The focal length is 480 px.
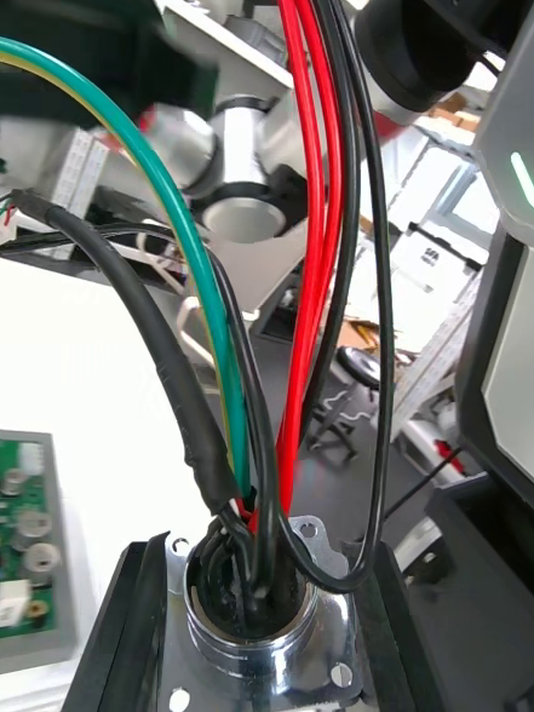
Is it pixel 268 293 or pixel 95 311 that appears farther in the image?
pixel 268 293

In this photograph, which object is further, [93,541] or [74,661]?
[93,541]

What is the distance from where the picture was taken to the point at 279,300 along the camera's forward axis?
3.13 m

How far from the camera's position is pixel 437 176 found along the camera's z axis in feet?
10.66

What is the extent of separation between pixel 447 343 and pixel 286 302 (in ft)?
3.66

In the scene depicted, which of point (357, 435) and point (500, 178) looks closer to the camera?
point (500, 178)

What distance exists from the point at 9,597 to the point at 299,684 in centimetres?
23.2

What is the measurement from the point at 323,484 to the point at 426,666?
2213 millimetres

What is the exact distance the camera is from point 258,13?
2.48 m

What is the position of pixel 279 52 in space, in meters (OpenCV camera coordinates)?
(0.063, -1.586, 2.413)

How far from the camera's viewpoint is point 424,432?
8.635 ft

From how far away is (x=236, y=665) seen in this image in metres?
0.09

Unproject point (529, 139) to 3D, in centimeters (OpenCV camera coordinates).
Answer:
(10.1, -8.3, 17.7)

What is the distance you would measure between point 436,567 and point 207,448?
10.99 inches

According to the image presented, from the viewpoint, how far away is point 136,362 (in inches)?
31.72

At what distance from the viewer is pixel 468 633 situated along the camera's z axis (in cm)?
27.6

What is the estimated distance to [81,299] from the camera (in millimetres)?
893

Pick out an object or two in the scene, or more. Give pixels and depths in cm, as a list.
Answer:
- flanged socket [258,642]: 8.9 cm
